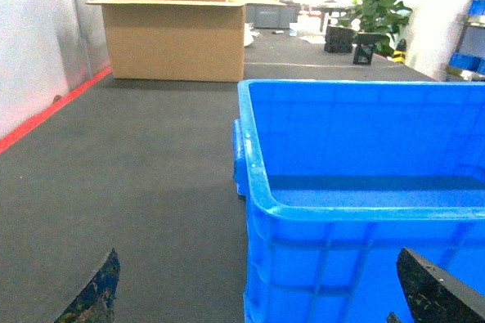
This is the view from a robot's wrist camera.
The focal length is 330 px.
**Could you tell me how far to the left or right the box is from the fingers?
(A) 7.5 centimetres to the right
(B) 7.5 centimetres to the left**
A

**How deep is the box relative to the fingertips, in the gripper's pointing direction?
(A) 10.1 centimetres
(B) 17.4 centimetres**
A

